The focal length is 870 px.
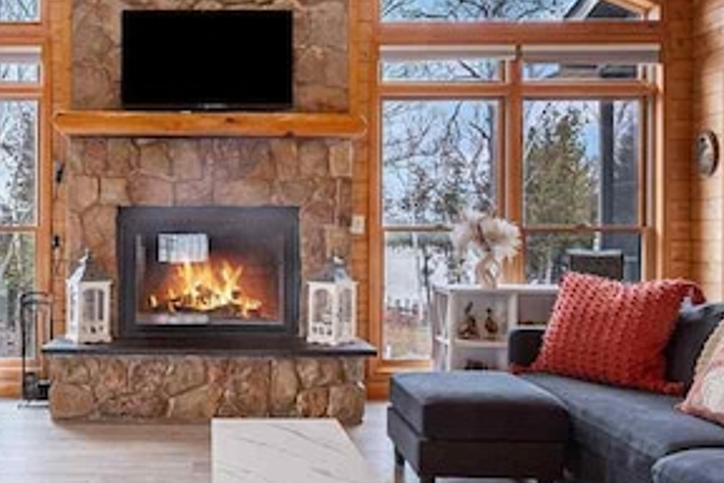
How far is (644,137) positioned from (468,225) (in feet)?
4.96

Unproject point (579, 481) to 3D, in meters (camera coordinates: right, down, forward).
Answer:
(0.84, 0.96, 3.65)

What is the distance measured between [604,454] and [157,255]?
3071 mm

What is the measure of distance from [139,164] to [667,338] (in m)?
3.15

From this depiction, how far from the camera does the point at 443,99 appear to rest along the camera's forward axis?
19.9ft

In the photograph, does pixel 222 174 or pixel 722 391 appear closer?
pixel 722 391

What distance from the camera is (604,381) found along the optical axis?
413 cm

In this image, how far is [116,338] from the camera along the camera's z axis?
5229 mm

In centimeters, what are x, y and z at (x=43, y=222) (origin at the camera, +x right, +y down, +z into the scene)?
(-211, -13, 550)

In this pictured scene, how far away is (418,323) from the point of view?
602cm

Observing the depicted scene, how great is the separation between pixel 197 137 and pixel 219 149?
6.6 inches

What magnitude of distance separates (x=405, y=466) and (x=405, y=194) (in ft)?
7.51

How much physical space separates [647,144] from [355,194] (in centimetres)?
203

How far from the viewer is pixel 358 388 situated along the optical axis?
5.23 m

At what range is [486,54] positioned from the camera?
6.02 meters

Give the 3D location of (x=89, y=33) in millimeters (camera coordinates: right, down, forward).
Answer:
(-1765, -1347, 5426)

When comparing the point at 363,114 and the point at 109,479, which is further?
the point at 363,114

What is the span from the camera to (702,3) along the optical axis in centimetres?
613

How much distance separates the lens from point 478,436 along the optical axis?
12.0ft

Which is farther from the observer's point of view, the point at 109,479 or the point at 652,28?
the point at 652,28

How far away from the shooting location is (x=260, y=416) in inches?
202
